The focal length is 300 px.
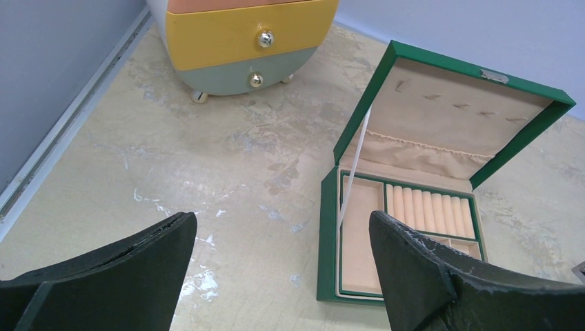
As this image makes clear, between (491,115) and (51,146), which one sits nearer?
(491,115)

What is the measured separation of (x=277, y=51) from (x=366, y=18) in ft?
1.106

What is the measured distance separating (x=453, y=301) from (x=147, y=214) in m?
0.381

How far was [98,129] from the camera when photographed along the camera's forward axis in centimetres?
40.5

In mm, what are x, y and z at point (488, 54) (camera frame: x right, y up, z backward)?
(423, 252, -646)

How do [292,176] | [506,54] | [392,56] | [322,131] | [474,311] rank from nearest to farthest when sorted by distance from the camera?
[474,311] < [392,56] < [292,176] < [322,131] < [506,54]

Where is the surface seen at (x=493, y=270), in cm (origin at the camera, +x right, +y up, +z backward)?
(5.1, -2.7, -7.7)

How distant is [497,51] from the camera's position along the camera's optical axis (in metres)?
0.638

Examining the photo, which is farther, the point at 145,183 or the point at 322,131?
the point at 322,131

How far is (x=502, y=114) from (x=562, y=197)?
0.375 m

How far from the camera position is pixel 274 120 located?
486mm

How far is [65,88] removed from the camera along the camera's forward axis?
1.382 feet

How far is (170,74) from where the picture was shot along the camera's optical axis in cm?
47.2

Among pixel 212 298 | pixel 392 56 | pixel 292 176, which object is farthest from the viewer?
pixel 292 176

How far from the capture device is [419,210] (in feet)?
1.367

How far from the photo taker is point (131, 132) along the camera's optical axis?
0.416 metres

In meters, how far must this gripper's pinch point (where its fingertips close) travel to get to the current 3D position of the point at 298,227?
0.278

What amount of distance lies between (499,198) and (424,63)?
381 mm

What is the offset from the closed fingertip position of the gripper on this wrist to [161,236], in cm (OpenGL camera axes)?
(-4.2, 0.0, 3.9)

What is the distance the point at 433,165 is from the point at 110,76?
502 millimetres

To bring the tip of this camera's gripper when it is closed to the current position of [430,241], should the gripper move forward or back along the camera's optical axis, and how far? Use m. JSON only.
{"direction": "back", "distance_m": 0.047}

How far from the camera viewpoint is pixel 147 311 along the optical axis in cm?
10.0

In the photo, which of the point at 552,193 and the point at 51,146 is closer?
the point at 51,146

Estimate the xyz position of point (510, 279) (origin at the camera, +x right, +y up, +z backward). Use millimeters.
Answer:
(48, -25, -66)

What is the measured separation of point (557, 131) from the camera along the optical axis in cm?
67.4

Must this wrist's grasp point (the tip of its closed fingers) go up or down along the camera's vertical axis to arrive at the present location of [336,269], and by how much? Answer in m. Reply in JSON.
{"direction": "down", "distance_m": 0.094}

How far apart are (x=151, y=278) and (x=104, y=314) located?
0.025 m
